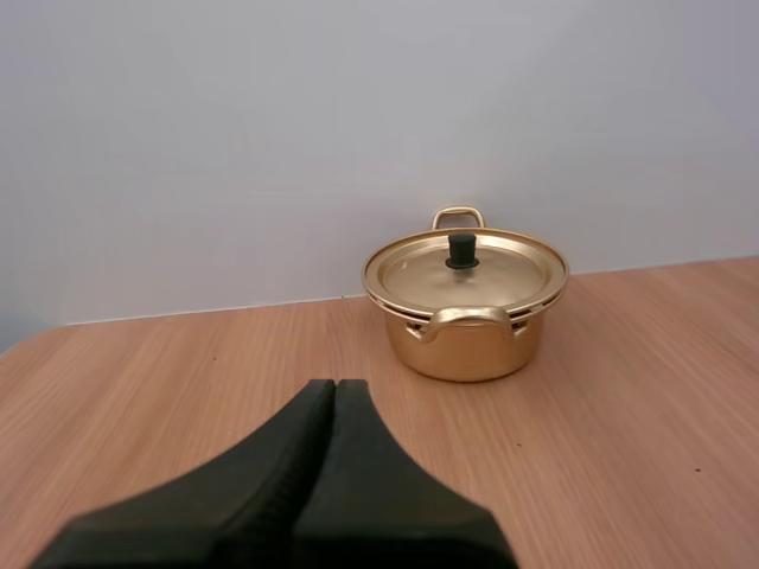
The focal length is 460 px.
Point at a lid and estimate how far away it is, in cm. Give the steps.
Position in the image: (435, 269)
Edges: (366, 264), (564, 261)
Size in pixels = √((564 − 366)² + (264 − 261)²) = 198 px
Real size ≈ 16.8 cm
Distance from the camera = focal length × real size / size in pixels = 460 × 16.8 / 198 = 39.0 cm
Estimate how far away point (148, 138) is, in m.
0.426
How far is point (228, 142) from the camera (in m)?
0.432
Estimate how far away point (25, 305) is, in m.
0.496
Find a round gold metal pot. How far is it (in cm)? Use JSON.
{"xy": [465, 320], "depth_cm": 31.1}
